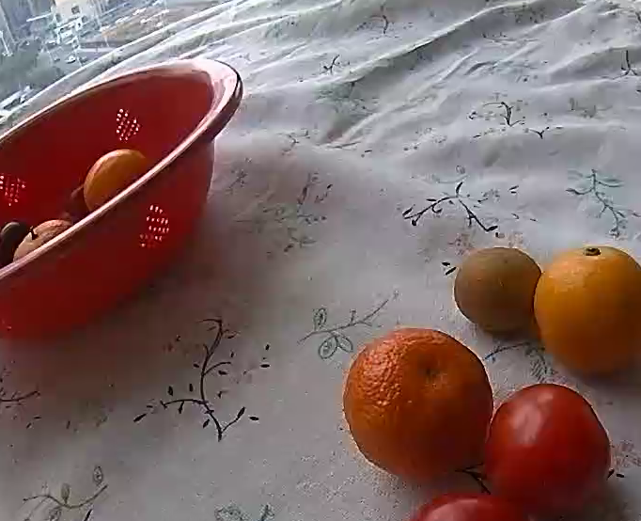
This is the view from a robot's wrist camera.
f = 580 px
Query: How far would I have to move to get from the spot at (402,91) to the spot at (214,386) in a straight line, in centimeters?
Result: Approximately 25.3 centimeters
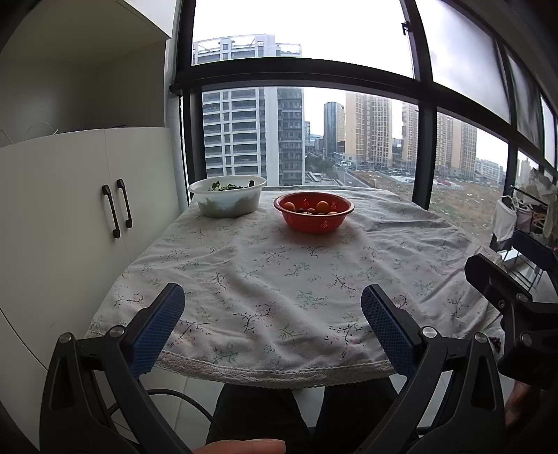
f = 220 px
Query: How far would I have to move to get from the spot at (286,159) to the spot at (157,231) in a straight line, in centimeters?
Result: Approximately 63.5 centimeters
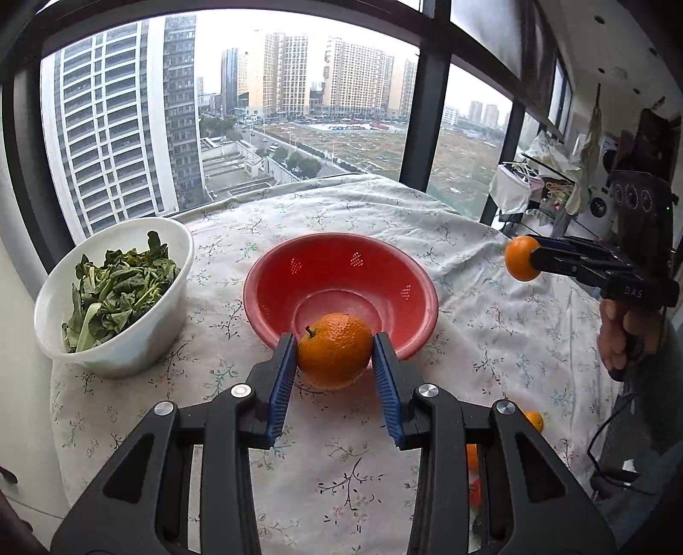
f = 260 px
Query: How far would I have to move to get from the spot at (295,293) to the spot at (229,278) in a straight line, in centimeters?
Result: Approximately 10.8 centimeters
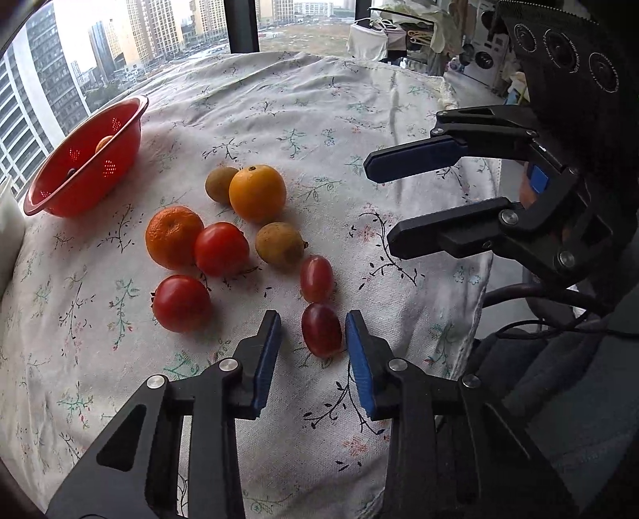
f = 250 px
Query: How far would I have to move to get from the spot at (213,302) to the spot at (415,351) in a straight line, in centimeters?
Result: Approximately 12.9 centimeters
